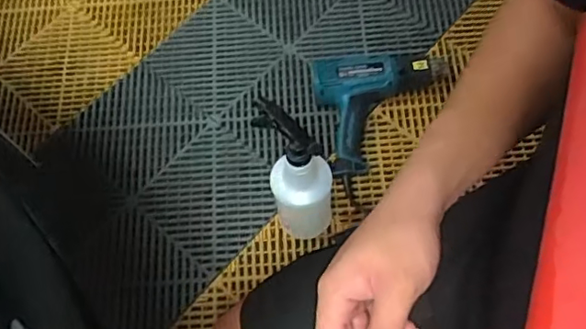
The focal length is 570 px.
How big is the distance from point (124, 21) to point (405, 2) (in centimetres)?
54.2

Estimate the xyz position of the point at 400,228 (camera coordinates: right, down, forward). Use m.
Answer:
(0.072, 0.043, 0.387)

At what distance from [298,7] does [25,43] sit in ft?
1.735

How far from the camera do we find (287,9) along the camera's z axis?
3.568 ft

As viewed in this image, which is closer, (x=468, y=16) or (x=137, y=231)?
(x=137, y=231)

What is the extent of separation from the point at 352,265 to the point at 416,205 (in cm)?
6.1

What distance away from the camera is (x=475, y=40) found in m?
1.050

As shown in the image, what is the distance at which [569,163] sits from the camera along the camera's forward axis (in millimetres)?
135

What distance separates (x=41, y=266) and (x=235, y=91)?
0.475 m

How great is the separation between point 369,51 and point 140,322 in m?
0.596

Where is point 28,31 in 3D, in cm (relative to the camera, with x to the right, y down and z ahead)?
(-51.1, -25.7, 110.8)

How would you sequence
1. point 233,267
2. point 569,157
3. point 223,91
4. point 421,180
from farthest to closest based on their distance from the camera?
point 223,91, point 233,267, point 421,180, point 569,157

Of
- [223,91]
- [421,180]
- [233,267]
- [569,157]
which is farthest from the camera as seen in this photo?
[223,91]

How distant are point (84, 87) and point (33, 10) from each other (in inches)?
8.46

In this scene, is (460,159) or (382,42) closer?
(460,159)

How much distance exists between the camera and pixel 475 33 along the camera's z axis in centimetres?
104.9

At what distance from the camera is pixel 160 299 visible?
0.888 meters

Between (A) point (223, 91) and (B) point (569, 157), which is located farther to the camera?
(A) point (223, 91)

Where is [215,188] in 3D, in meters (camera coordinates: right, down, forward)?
(-0.131, 0.041, 0.968)

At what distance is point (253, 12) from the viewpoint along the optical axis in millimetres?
1096

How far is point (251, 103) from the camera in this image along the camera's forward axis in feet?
3.347

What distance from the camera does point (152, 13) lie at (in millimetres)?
1122

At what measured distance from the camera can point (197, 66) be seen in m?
1.057
